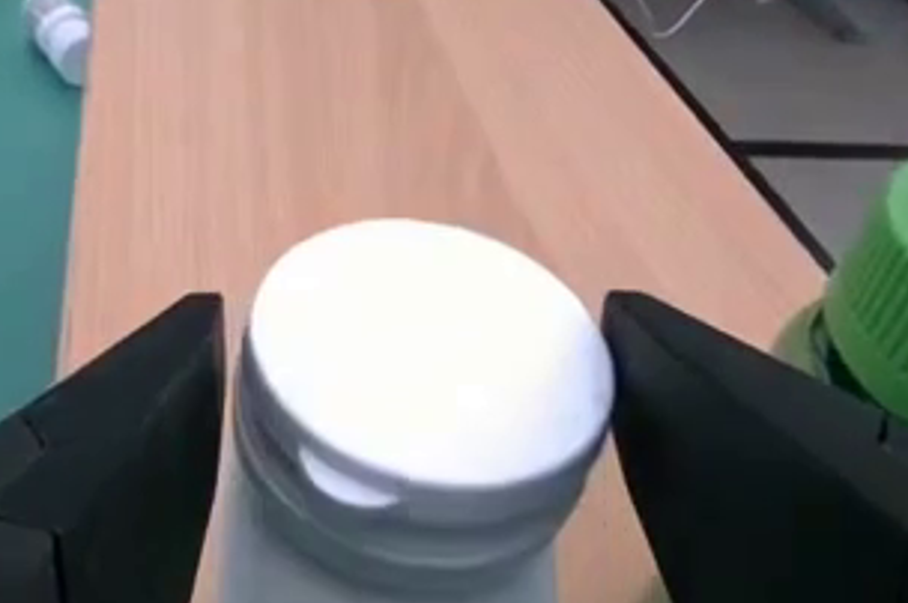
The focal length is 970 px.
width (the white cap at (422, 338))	3.6 cm.
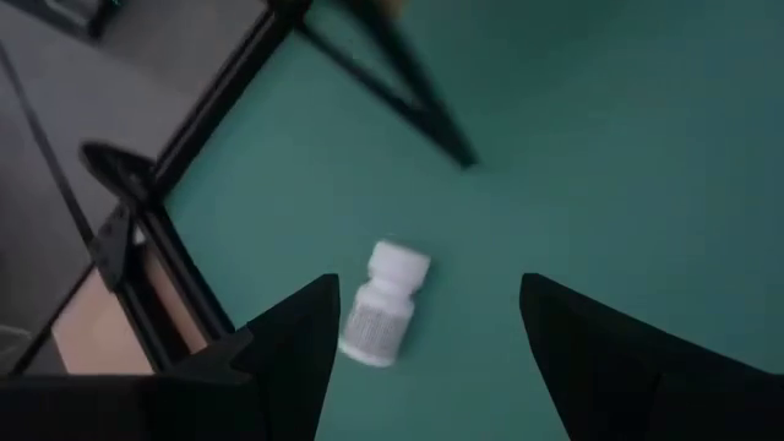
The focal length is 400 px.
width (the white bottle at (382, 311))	3.3 cm.
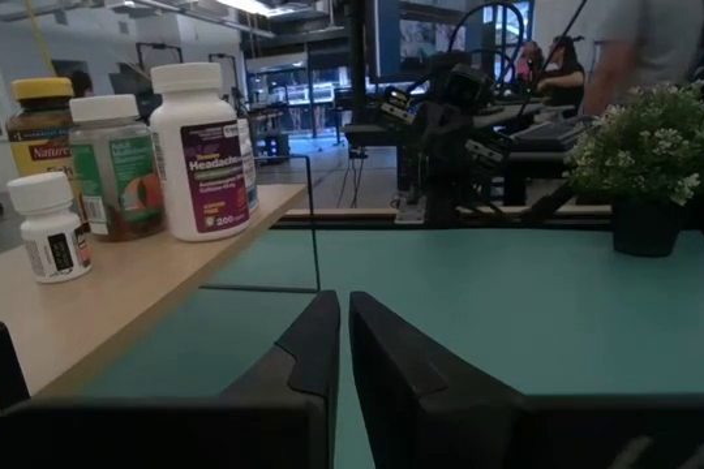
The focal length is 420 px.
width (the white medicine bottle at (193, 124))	6.1 cm.
